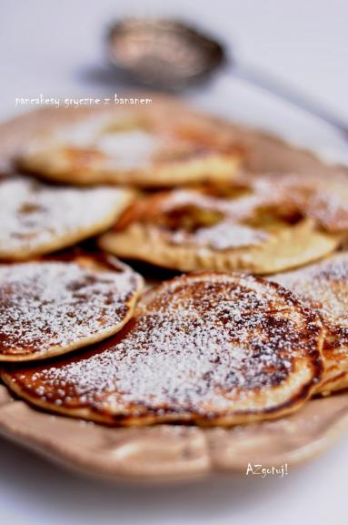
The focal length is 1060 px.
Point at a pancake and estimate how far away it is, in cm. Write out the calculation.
Location: (216, 232)
Edges: (104, 234), (338, 239)
Apparent span = sqrt((338 - 104)^2 + (239 - 234)^2) = 234 px
True span: about 9.6 cm
Depth = focal length * true span / apparent span = 1060 * 9.6 / 234 = 43.5 cm
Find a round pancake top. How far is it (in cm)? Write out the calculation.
Location: (191, 355)
Edges: (19, 388), (319, 330)
Apparent span = sqrt((319 - 19)^2 + (388 - 330)^2) = 306 px
True span: about 10.5 cm
Depth = focal length * true span / apparent span = 1060 * 10.5 / 306 = 36.4 cm
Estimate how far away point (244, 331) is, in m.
0.373
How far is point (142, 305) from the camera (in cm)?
39.7
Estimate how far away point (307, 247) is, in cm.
42.4
